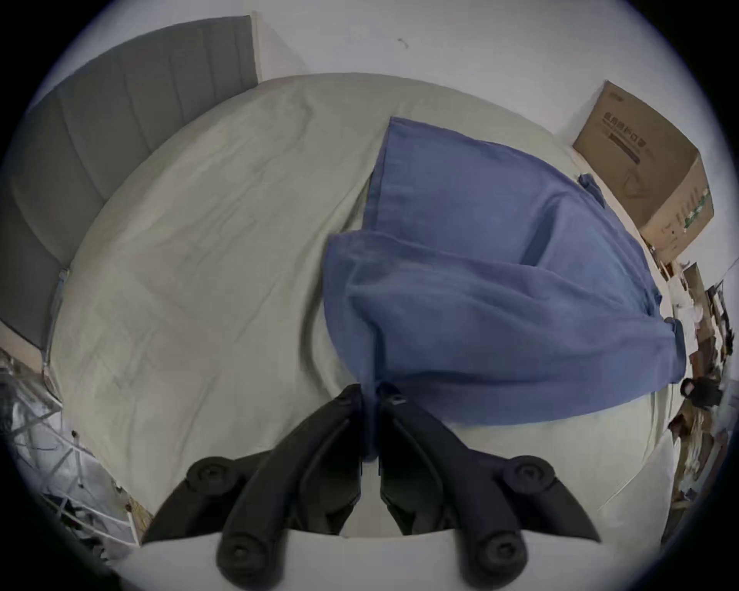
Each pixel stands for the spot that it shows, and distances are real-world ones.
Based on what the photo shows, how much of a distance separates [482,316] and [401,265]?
0.065m

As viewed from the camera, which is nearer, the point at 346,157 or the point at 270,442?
the point at 270,442

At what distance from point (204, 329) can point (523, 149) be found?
1.824ft

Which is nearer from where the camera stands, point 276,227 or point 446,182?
point 276,227

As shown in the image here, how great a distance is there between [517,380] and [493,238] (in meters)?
0.118

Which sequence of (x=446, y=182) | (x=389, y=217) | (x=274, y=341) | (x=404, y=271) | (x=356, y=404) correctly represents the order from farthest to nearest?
(x=446, y=182) > (x=389, y=217) > (x=404, y=271) > (x=274, y=341) > (x=356, y=404)

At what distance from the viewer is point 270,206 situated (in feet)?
0.537

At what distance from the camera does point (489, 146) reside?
239 millimetres

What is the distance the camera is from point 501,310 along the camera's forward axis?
0.137m

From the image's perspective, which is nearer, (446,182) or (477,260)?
(477,260)

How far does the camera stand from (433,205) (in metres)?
0.178

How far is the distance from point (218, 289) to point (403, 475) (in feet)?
0.499

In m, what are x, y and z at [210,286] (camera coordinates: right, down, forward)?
(-0.113, -0.007, 0.129)

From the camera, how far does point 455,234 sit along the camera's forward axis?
6.54 inches

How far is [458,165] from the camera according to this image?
0.690 ft

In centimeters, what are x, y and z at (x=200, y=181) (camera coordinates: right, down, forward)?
(-19.8, -13.5, 18.1)

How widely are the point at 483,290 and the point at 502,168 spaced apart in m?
0.202

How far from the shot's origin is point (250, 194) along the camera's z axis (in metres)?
0.170

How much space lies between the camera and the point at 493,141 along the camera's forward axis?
285 millimetres

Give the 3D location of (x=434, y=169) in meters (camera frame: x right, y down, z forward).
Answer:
(0.069, -0.137, 0.203)

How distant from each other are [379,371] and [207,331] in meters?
0.113

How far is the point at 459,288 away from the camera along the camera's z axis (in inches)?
5.51

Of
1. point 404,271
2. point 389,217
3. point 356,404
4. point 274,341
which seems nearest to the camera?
point 356,404
